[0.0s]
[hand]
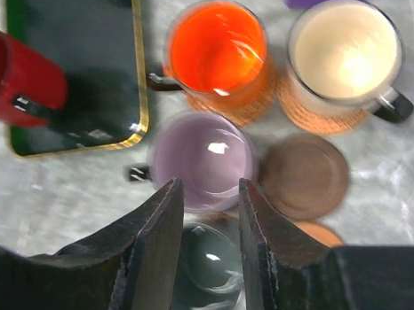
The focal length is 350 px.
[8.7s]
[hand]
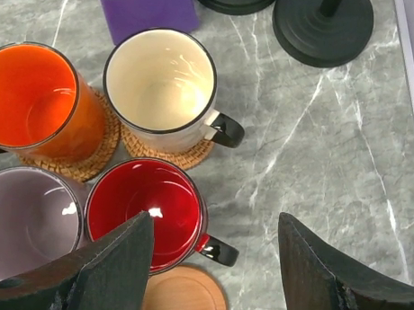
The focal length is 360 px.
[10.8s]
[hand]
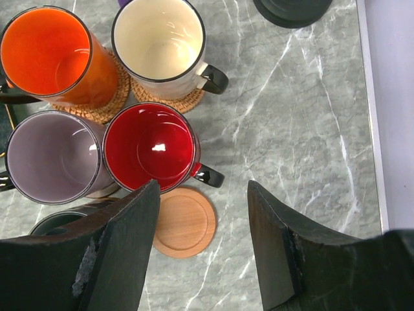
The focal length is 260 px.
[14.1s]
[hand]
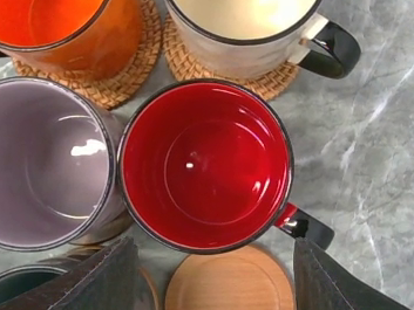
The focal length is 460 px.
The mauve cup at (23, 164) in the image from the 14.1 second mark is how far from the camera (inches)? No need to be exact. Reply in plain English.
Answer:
The distance from the camera to the mauve cup at (23, 164) in the image from the 14.1 second mark comes out to 12 inches.
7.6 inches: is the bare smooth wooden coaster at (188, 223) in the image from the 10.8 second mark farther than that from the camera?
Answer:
Yes.
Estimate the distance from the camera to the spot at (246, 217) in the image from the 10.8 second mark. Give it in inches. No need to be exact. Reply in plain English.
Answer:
The spot at (246, 217) in the image from the 10.8 second mark has a depth from the camera of 13 inches.
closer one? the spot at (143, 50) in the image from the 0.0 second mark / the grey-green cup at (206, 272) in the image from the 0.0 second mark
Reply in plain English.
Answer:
Of the grey-green cup at (206, 272) in the image from the 0.0 second mark and the spot at (143, 50) in the image from the 0.0 second mark, the one nearer the lens is the grey-green cup at (206, 272) in the image from the 0.0 second mark.
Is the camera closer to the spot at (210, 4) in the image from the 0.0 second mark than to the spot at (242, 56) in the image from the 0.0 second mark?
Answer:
Yes.
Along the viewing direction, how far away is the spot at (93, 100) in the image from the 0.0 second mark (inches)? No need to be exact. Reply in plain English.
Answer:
The camera depth at the spot at (93, 100) in the image from the 0.0 second mark is 17 inches.
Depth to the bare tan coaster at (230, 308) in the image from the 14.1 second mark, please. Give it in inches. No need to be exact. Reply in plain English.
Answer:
In camera coordinates, the bare tan coaster at (230, 308) in the image from the 14.1 second mark has a depth of 12 inches.
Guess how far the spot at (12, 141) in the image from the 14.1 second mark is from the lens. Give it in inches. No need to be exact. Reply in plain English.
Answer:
The distance from the camera to the spot at (12, 141) in the image from the 14.1 second mark comes out to 11 inches.
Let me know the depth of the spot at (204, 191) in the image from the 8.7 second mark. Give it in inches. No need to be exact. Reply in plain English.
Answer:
The camera sees the spot at (204, 191) in the image from the 8.7 second mark at a depth of 14 inches.
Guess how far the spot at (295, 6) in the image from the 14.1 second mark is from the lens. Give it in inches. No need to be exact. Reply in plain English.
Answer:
Along the camera's viewing axis, the spot at (295, 6) in the image from the 14.1 second mark is 11 inches out.
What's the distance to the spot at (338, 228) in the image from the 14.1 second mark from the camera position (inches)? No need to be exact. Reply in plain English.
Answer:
The distance between the lens and the spot at (338, 228) in the image from the 14.1 second mark is 12 inches.
